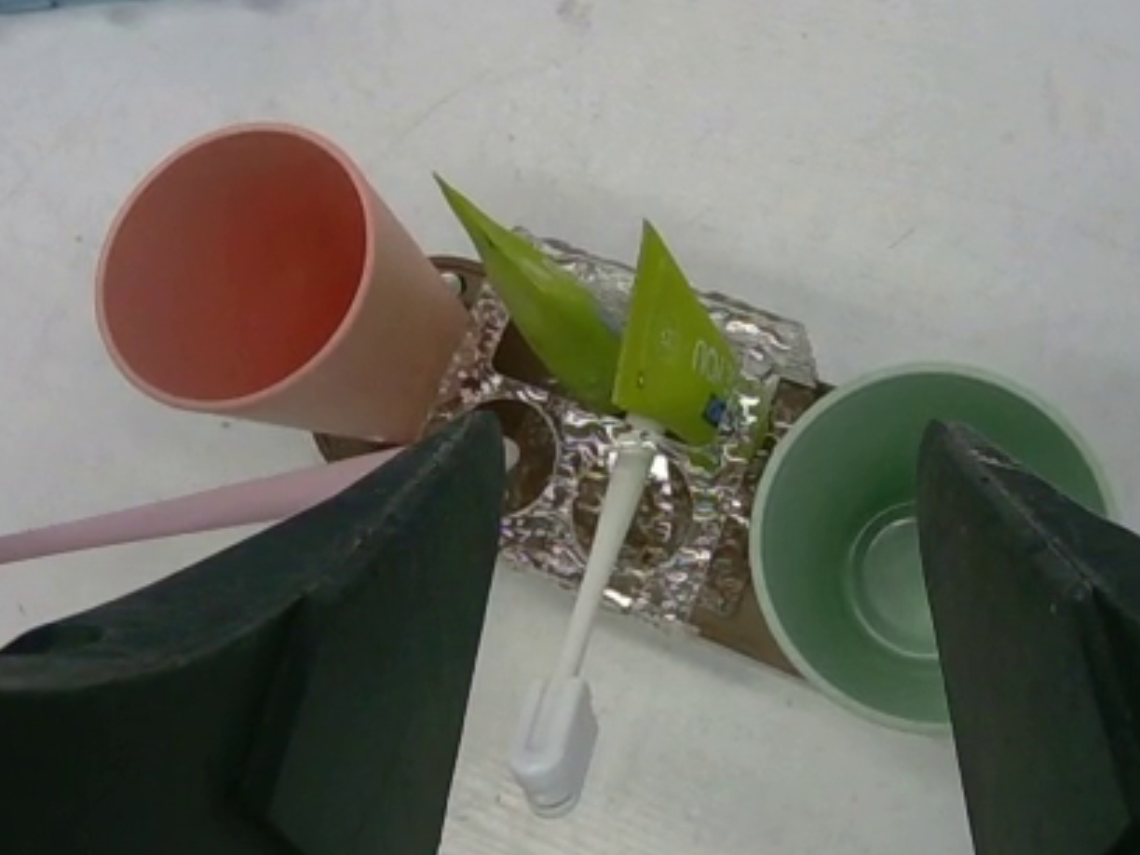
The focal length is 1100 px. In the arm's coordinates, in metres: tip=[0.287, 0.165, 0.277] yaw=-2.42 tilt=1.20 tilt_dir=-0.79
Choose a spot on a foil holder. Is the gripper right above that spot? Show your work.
Foil holder: pixel (685, 560)
Going straight down, the gripper lands at: (816, 569)
Error right in the image: about -0.036 m
Error up in the image: about 0.003 m
Image right, in the arm's axes = (cos(yaw), sin(yaw)) = (cos(-2.42), sin(-2.42)) = (-0.751, -0.661)
Image up, in the arm's axes = (-sin(yaw), cos(yaw)) = (0.661, -0.751)
Move = error right * image right + error up * image up = -0.036 * (-0.751, -0.661) + 0.003 * (0.661, -0.751) = (0.029, 0.022) m
Target = tip + move = (0.287, 0.165) + (0.029, 0.022) = (0.316, 0.187) m
Length of the move = sqrt(0.029^2 + 0.022^2) = 0.036 m
Lined up (within 0.02 m)? 0.036 >= 0.02, so no
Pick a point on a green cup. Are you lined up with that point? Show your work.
Green cup: pixel (822, 462)
Going straight down, the gripper lands at: (816, 569)
Error right in the image: about 0.005 m
Error up in the image: about 0.026 m
Image right, in the arm's axes = (cos(yaw), sin(yaw)) = (cos(-2.42), sin(-2.42)) = (-0.751, -0.661)
Image up, in the arm's axes = (-sin(yaw), cos(yaw)) = (0.661, -0.751)
Move = error right * image right + error up * image up = 0.005 * (-0.751, -0.661) + 0.026 * (0.661, -0.751) = (0.013, -0.023) m
Target = tip + move = (0.287, 0.165) + (0.013, -0.023) = (0.300, 0.142) m
Length of the move = sqrt(0.013^2 + (-0.023)^2) = 0.026 m
Lined up (within 0.02 m)? 0.026 >= 0.02, so no
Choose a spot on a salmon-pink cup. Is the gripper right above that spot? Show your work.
Salmon-pink cup: pixel (269, 294)
Going straight down, the gripper lands at: (816, 569)
Error right in the image: about -0.190 m
Error up in the image: about 0.097 m
Image right, in the arm's axes = (cos(yaw), sin(yaw)) = (cos(-2.42), sin(-2.42)) = (-0.751, -0.661)
Image up, in the arm's axes = (-sin(yaw), cos(yaw)) = (0.661, -0.751)
Move = error right * image right + error up * image up = -0.190 * (-0.751, -0.661) + 0.097 * (0.661, -0.751) = (0.207, 0.053) m
Target = tip + move = (0.287, 0.165) + (0.207, 0.053) = (0.494, 0.218) m
Length of the move = sqrt(0.207^2 + 0.053^2) = 0.214 m
Lined up (within 0.02 m)? 0.214 >= 0.02, so no
